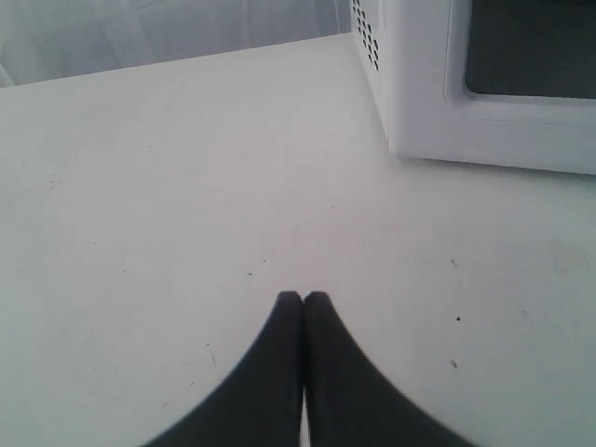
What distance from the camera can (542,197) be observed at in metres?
0.38

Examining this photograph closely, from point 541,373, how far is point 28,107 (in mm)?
715

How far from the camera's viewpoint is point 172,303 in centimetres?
33.3

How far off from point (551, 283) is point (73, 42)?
2.820ft

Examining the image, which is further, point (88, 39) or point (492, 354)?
point (88, 39)

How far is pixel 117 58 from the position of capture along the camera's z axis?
2.801 feet

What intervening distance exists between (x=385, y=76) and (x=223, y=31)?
0.50 meters

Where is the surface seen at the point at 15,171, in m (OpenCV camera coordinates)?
(-0.325, -0.036, 0.535)

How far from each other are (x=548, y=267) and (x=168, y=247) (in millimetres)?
290

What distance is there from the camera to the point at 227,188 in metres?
0.44

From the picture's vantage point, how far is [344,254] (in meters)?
0.35

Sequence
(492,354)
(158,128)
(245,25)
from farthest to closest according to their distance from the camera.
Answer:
(245,25), (158,128), (492,354)

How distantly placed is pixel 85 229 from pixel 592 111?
1.430 feet

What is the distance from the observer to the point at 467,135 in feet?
1.28

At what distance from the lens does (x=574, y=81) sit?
0.34 metres

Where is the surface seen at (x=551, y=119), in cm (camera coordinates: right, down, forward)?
(20.1, -6.5, 36.4)

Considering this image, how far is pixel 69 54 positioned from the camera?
33.66 inches

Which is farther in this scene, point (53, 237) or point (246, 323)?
point (53, 237)

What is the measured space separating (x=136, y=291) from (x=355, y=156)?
23.7cm

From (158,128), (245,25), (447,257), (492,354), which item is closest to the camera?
(492,354)

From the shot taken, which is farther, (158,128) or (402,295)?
(158,128)

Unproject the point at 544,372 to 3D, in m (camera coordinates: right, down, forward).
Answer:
(0.137, 0.094, 0.256)

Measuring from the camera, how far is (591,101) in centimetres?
35.1
